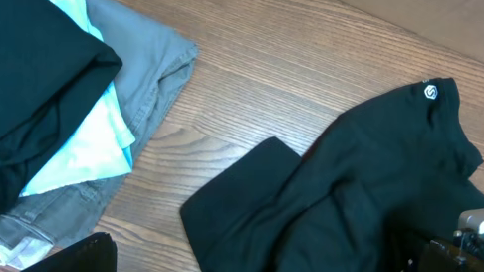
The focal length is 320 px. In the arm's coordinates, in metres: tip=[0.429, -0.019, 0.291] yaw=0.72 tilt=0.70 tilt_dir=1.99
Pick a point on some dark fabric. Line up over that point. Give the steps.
Dark fabric: at (293, 220)
Spot straight below the gripper: (209, 217)
Error right in the picture ≈ 0.098 m
Error up in the picture ≈ -0.004 m
Picture right, in the arm's axes = (cos(yaw), sin(yaw)) = (cos(0.72), sin(0.72)) = (0.752, 0.659)
Picture up, in the arm's axes = (-sin(yaw), cos(yaw)) = (-0.659, 0.752)
Move = error right · picture right + error up · picture up = 0.098 · (0.752, 0.659) + (-0.004) · (-0.659, 0.752) = (0.076, 0.062) m
Target = tip + move = (0.429, -0.019) + (0.076, 0.062) = (0.505, 0.043) m
Distance to move = √(0.076² + 0.062²) = 0.098 m
Lined up before moving (within 0.02 m)? 0.098 ≥ 0.02, so no
